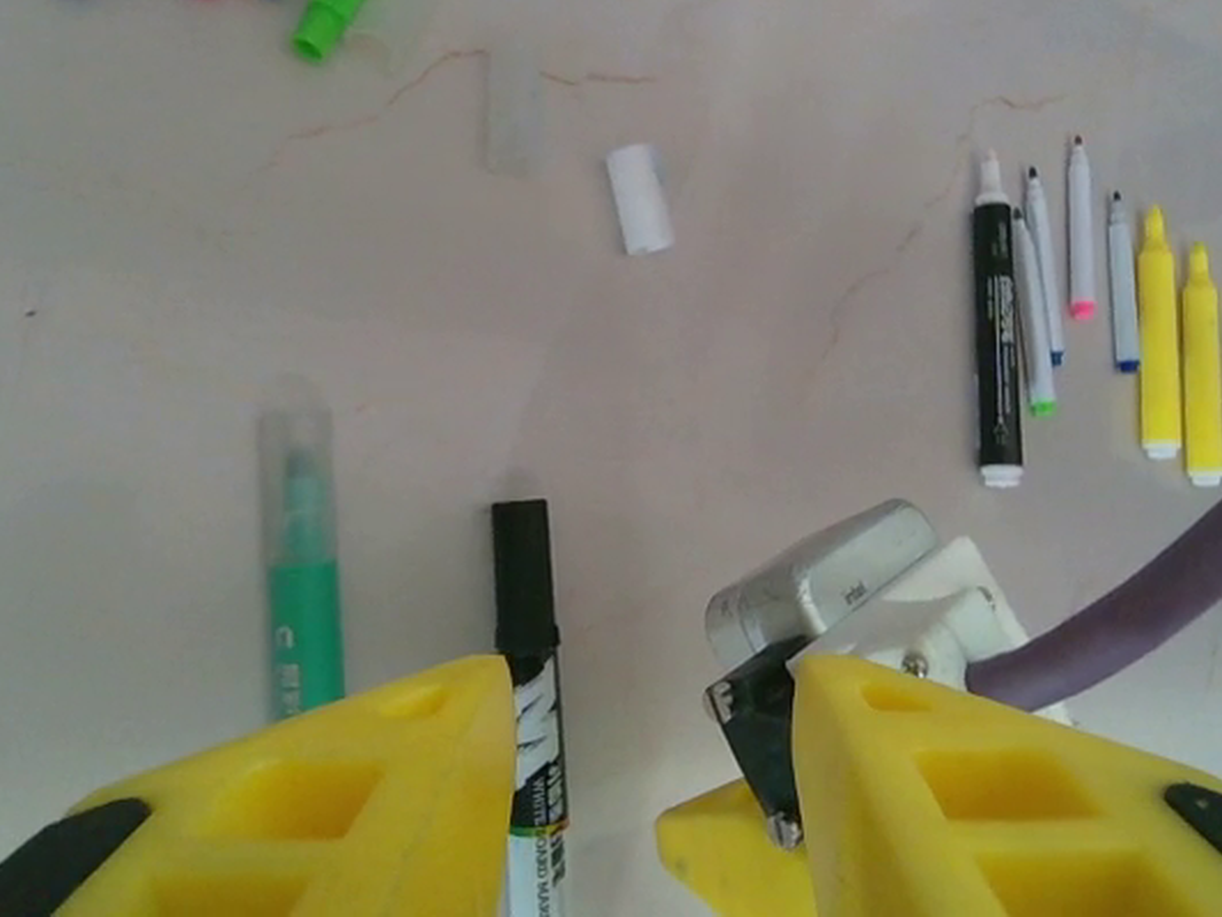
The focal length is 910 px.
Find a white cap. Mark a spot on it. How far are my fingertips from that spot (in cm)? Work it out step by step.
Where the fingertips would meet: at (654, 700), depth ~ 9.4 cm
White cap: at (639, 198), depth ~ 26.9 cm
Ahead = object depth - fingertip depth = 26.9 - 9.4 = 17.5 cm
Right of the fingertips ~ -0.2 cm
Down from the fingertips ~ -8.4 cm
Distance = sqrt(ahead**2 + right**2 + down**2) = sqrt(17.5**2 + (-0.2)**2 + (-8.4)**2) = 19.4 cm
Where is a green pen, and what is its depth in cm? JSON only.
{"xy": [306, 607], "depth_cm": 20.3}
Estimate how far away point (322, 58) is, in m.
0.234
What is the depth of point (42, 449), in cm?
18.9
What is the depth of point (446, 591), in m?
0.232
